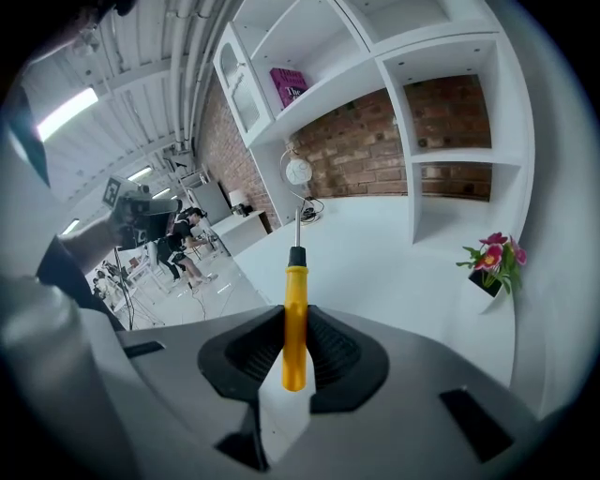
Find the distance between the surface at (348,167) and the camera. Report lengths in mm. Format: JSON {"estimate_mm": 693}
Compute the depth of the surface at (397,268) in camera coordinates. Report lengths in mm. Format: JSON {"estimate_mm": 326}
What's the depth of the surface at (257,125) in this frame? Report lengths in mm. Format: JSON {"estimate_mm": 519}
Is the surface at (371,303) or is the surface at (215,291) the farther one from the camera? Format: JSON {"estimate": "surface at (215,291)"}
